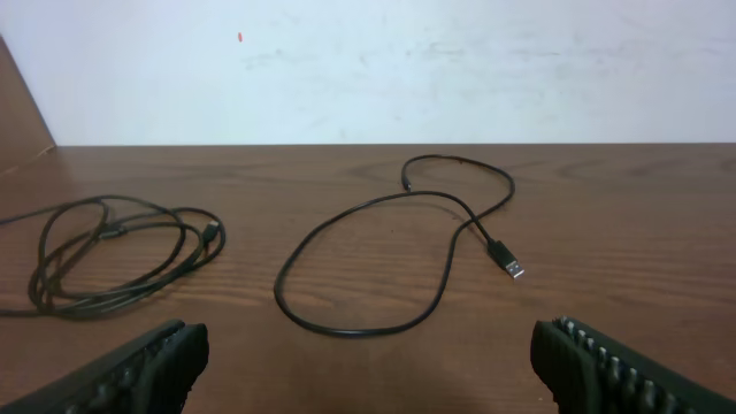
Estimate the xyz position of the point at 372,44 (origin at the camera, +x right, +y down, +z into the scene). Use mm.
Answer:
(1, -233, 531)

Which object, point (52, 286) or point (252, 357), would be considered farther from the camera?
point (52, 286)

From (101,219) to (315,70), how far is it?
0.341 meters

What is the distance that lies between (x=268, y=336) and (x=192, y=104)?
43.7 centimetres

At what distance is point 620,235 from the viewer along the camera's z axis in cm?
40.0

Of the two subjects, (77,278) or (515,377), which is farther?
(77,278)

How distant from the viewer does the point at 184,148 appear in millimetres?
612

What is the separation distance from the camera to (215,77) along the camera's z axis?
56.0 centimetres

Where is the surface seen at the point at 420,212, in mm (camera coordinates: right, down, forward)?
(58, 5, 443)

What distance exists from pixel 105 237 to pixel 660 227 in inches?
24.26

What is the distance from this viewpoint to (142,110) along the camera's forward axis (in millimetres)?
589

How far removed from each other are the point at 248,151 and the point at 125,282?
299mm

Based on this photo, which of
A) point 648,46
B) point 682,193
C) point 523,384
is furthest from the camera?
point 648,46

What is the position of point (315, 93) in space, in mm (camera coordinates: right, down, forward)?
(-85, -174, 570)

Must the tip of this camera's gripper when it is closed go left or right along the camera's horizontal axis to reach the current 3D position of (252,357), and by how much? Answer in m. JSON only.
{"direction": "left", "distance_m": 0.089}

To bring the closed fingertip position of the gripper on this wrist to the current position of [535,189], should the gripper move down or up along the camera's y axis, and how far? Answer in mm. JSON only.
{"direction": "up", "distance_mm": 58}

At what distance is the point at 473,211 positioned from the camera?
0.443 metres

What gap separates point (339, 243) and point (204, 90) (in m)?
0.358

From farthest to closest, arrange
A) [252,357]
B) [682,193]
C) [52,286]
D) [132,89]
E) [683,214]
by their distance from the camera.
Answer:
[132,89] → [682,193] → [683,214] → [52,286] → [252,357]

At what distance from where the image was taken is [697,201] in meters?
0.452

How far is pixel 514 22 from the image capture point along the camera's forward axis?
0.512 metres

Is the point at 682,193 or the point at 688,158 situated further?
the point at 688,158

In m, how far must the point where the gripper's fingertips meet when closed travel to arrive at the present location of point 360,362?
0.197

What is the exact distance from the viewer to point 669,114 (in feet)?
1.886

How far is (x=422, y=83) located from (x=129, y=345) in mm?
543

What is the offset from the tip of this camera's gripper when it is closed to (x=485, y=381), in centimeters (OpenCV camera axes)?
(8.1, 8.8, 16.6)

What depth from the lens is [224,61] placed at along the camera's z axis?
547 mm
